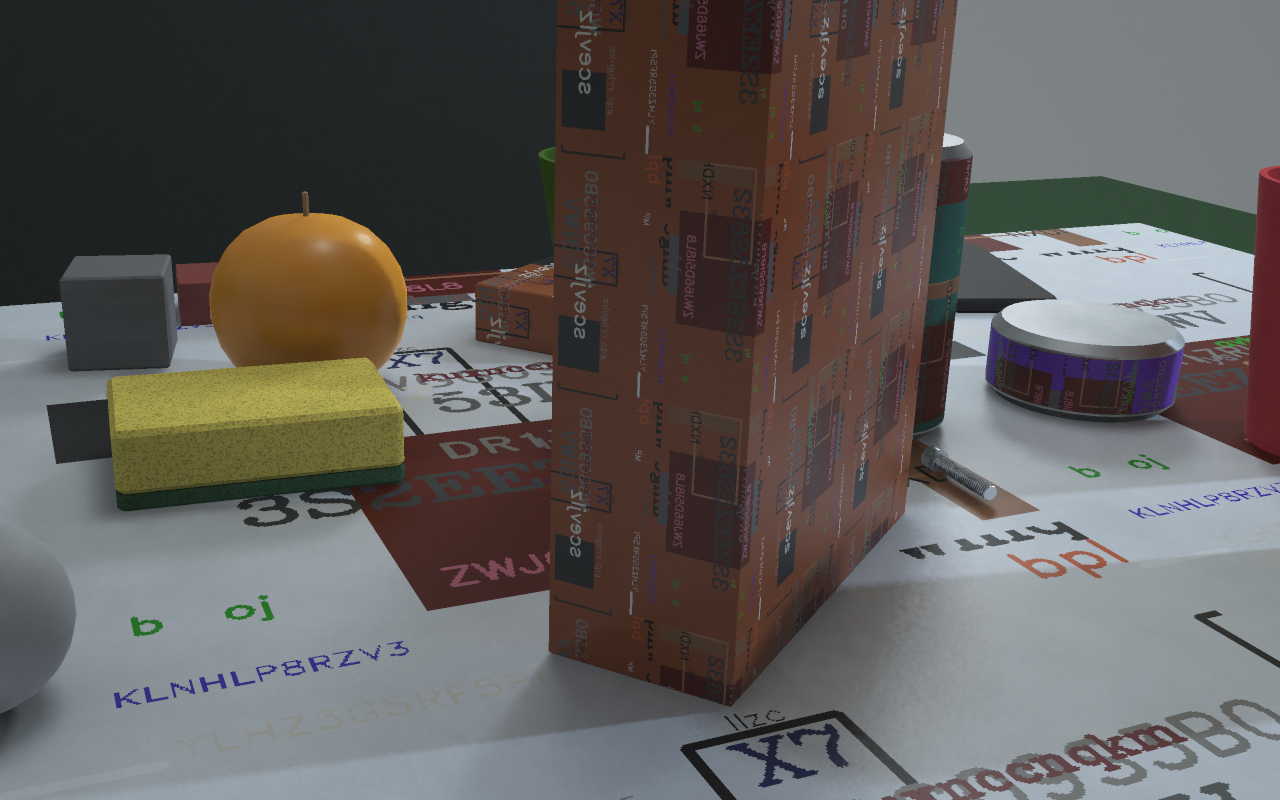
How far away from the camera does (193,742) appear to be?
0.36 metres

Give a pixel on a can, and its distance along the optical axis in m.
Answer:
[1084,360], 0.602 m

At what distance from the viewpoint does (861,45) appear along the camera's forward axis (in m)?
0.38

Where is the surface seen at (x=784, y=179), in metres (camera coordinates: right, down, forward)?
(0.036, -0.054, 0.344)

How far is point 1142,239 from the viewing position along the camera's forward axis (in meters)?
0.98

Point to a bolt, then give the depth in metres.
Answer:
(956, 472), 0.535 metres

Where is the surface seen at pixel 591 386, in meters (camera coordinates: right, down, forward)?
(-0.013, -0.004, 0.372)

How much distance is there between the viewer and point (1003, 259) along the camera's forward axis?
2.984ft

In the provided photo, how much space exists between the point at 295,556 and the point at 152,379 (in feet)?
0.39

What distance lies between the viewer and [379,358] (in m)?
0.60

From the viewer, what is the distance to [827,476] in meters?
0.42

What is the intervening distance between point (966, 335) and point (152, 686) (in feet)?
1.58

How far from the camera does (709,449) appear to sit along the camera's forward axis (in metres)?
0.36

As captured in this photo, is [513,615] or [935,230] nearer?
[513,615]

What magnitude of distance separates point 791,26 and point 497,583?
0.670ft

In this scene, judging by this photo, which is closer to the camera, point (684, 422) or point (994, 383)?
point (684, 422)

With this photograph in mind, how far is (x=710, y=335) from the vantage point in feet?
1.15

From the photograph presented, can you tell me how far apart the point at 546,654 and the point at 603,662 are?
0.02 meters

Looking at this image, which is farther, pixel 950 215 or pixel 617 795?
pixel 950 215
